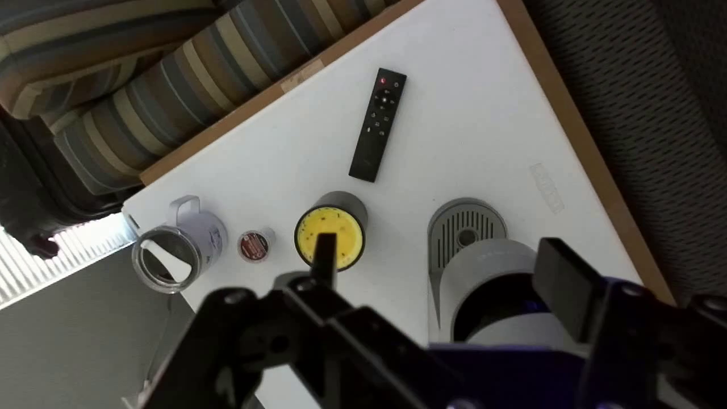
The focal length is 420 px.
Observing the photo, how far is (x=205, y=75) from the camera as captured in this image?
64.5 centimetres

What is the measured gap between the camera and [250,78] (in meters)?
0.647

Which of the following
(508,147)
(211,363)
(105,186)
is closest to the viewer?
(211,363)

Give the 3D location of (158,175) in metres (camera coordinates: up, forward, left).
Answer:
(0.048, 0.657, 0.324)

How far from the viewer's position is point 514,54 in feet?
1.798

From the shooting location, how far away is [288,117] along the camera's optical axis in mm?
596

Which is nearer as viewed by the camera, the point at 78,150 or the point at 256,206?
the point at 256,206

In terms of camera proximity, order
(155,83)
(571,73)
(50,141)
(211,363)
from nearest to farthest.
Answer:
(211,363)
(571,73)
(155,83)
(50,141)

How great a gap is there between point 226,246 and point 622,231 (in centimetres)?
59.5

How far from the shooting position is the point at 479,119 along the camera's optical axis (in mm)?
570

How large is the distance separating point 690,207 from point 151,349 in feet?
3.825

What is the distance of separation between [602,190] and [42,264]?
1.182 meters

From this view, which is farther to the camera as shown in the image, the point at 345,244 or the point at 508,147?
the point at 508,147

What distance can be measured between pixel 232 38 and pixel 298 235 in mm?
329

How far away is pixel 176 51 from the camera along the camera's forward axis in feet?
2.175

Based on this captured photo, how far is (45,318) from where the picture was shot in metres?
0.903

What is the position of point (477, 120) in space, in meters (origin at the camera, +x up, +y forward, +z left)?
(0.118, 0.571, -0.156)

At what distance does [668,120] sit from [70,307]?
122.2cm

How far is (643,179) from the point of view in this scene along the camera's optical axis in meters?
0.622

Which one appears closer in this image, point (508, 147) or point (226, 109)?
point (508, 147)

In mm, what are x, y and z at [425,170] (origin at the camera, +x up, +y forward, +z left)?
(52, 593, -87)

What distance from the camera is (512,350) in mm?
97

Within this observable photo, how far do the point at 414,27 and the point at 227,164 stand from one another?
32.9 cm
